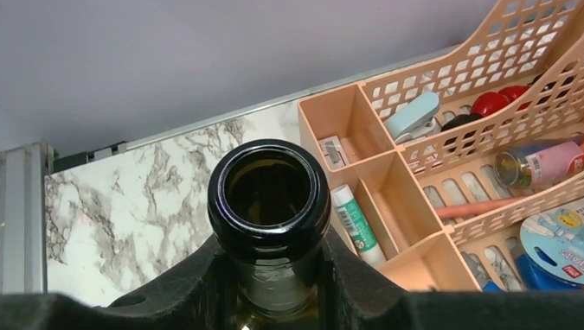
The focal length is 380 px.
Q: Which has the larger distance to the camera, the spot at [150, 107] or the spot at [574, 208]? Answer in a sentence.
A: Of the pair the spot at [150, 107] and the spot at [574, 208], the one farther out is the spot at [150, 107].
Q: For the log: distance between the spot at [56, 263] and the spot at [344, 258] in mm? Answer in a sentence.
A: A straight line from the spot at [56, 263] to the spot at [344, 258] would be 386mm long.
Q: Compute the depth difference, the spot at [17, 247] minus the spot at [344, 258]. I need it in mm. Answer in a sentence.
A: From the camera, the spot at [17, 247] is more distant than the spot at [344, 258] by 288mm.
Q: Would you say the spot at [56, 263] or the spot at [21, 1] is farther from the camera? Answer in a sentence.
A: Between the spot at [56, 263] and the spot at [21, 1], the object deeper in the scene is the spot at [56, 263].
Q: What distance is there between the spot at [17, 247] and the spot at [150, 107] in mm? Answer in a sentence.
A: The real-world distance between the spot at [17, 247] and the spot at [150, 107] is approximately 209mm.
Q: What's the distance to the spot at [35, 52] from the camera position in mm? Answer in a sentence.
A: The range from the camera to the spot at [35, 52] is 361mm.
